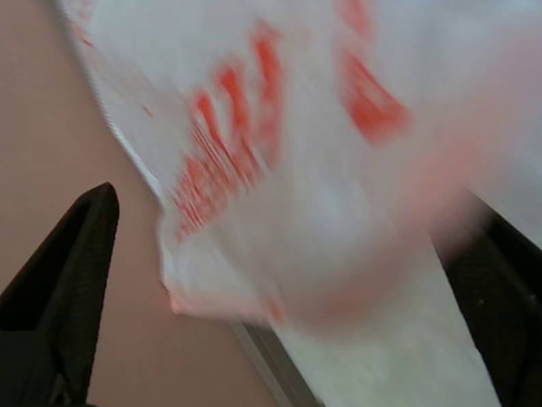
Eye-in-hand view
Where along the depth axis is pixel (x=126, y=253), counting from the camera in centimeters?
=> Estimated at 32.6 cm.
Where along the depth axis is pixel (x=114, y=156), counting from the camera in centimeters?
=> Estimated at 35.4 cm.
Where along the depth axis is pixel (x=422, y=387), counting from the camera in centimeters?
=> Estimated at 38.3 cm.
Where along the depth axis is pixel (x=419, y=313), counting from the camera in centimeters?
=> Estimated at 37.7 cm.
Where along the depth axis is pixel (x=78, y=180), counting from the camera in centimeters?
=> Estimated at 31.8 cm.
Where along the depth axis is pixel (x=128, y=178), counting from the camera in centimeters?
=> Estimated at 35.5 cm.
